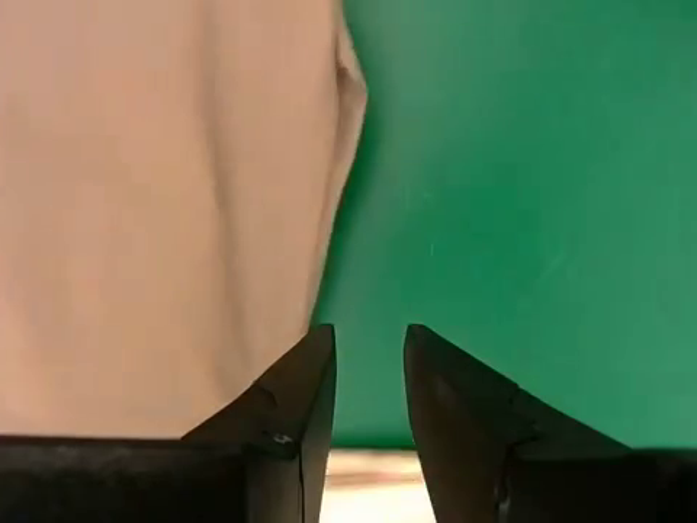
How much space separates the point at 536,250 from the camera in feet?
0.681

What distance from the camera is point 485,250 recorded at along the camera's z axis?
0.210 m

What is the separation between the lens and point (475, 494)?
0.068 m

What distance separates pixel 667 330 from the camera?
0.666 feet

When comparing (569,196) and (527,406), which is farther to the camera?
(569,196)

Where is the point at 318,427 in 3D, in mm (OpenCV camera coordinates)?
(-5, 26, 74)

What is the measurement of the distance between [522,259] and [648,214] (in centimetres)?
5.1

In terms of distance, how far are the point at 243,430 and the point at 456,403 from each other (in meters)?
0.033

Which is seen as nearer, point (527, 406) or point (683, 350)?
point (527, 406)

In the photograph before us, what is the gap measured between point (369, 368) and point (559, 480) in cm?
18.0

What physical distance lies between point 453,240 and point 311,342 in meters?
0.131

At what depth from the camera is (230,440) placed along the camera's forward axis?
0.056 metres

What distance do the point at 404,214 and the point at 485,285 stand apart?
0.047 m

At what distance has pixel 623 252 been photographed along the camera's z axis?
0.662 ft

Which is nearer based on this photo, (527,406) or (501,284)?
(527,406)

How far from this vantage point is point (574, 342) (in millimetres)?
209

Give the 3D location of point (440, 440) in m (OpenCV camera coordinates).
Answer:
(0.015, 0.031, 0.081)

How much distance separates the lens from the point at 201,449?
0.034m

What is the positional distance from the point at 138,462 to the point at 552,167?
20.2 cm

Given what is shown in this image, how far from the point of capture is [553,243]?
0.206 meters

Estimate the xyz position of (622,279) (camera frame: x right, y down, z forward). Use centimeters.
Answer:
(11.3, 0.8, 20.3)
